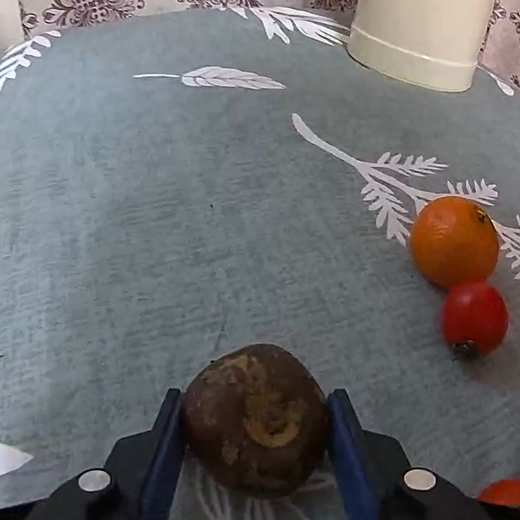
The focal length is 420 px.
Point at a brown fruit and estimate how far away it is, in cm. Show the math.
Position in the image: (256, 418)
Opposite edges: (202, 466), (314, 379)
Apparent size = sqrt((314 - 202)^2 + (466 - 379)^2) = 142 px
Real size ≈ 3.8 cm
Distance = focal length * real size / apparent size = 420 * 3.8 / 142 = 11.2 cm
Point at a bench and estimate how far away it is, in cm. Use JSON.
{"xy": [122, 232], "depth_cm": 17.9}
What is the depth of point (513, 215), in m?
0.205
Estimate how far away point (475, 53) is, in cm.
29.5
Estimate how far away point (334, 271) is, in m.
0.171
